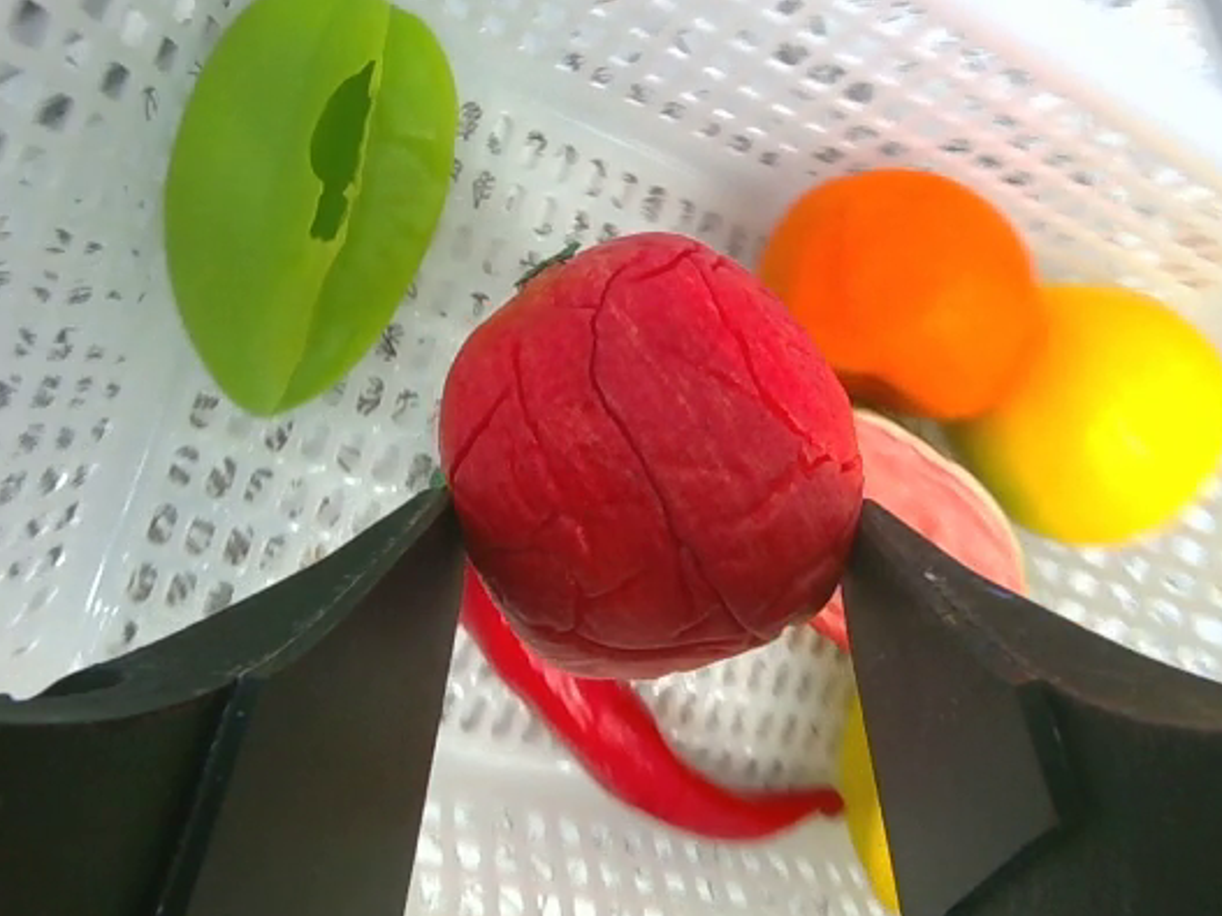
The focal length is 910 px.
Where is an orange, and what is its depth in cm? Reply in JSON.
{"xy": [900, 270], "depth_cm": 22.0}
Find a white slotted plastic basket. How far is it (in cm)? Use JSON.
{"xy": [689, 28], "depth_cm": 22.0}
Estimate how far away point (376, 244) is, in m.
0.202
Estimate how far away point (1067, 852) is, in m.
0.066
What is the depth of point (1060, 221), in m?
0.257
